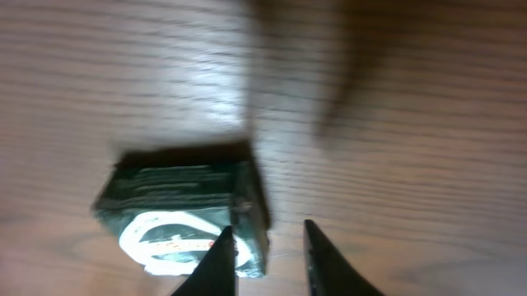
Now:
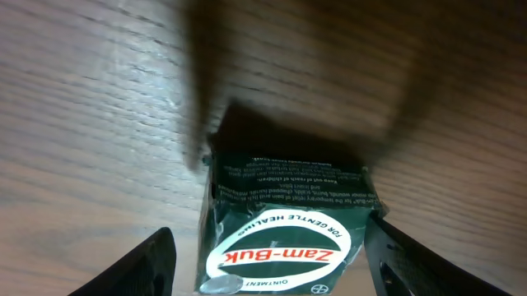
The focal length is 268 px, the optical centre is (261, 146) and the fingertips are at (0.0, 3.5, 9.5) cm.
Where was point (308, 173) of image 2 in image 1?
[177, 178]
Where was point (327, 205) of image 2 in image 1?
[180, 206]
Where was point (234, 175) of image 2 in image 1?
[120, 187]
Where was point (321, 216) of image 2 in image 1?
[186, 214]
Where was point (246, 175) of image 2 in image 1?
[129, 186]
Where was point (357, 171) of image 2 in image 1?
[230, 169]
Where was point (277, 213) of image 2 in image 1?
[149, 215]
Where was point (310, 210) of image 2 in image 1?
[174, 211]
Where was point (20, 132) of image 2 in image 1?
out of view
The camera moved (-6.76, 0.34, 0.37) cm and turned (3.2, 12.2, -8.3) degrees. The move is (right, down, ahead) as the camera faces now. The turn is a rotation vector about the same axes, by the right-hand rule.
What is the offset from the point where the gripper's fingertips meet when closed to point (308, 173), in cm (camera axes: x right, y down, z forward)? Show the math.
In image 1: (177, 178)
Lens distortion: small
With the camera's turn undone = (177, 178) rotated by (-3.2, -12.2, 8.3) degrees = (102, 179)
Parallax in x = 102 - 308 = -206 px
Pixels from centre = 102 - 261 = -159 px
Depth = (focal length * move right - pixels from centre * move ahead) / parallax = (268 * (-6.76) - (-159) * 0.37) / (-206) = (-1811.68 - (-58.83)) / (-206) = -1752.85 / (-206) = 8.5 cm
Right of the camera = (x - centre x) * depth / focal length = (308 - 261) * 8.5 / 268 = 1.5 cm
Down from the camera = (y - centre y) * depth / focal length = (173 - 146) * 8.5 / 268 = 0.9 cm
Offset = (right, down, depth) - fingertips = (1.5, 0.9, 8.5) - (0.0, 3.5, 9.5) = (1.5, -2.6, -1.0) cm
Between the fingers? no
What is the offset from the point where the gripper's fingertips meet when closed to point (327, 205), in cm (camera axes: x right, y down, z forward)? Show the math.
In image 1: (180, 206)
Lens distortion: small
With the camera's turn undone = (180, 206) rotated by (-3.2, -12.2, 8.3) degrees = (101, 210)
Parallax in x = 101 - 327 = -226 px
Pixels from centre = 101 - 261 = -160 px
Depth = (focal length * move right - pixels from centre * move ahead) / parallax = (268 * (-6.76) - (-160) * 0.37) / (-226) = (-1811.68 - (-59.2)) / (-226) = -1752.48 / (-226) = 7.8 cm
Right of the camera = (x - centre x) * depth / focal length = (327 - 261) * 7.8 / 268 = 1.9 cm
Down from the camera = (y - centre y) * depth / focal length = (205 - 146) * 7.8 / 268 = 1.7 cm
Offset = (right, down, depth) - fingertips = (1.9, 1.7, 7.8) - (0.0, 3.5, 9.5) = (1.9, -1.8, -1.7) cm
Between the fingers? no
